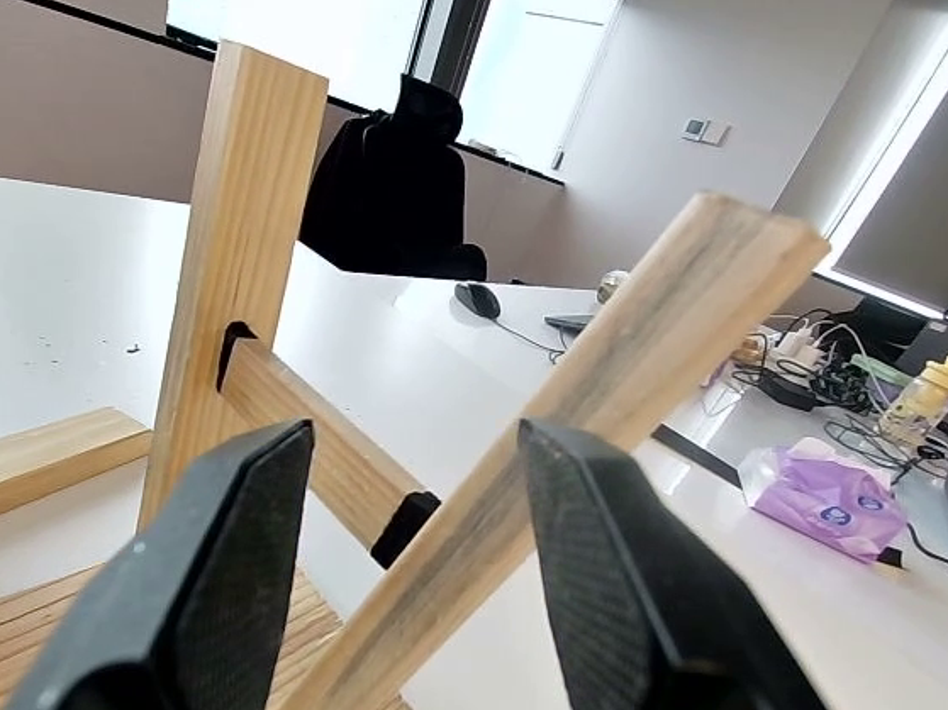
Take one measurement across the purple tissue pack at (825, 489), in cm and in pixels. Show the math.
Physical size: about 8.5 cm
Opposite edges: (804, 532), (842, 456)
Size in the image = sqrt((842 - 804)^2 + (532 - 456)^2) = 85 px
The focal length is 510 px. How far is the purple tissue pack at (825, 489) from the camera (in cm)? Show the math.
Distance = focal length * physical size / size in the image = 510 * 8.5 / 85 = 51.0 cm
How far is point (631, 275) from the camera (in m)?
0.098
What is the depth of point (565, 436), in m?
0.090
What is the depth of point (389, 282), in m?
0.834
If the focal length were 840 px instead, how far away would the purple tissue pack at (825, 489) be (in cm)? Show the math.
Distance = focal length * physical size / size in the image = 840 * 8.5 / 85 = 84.0 cm
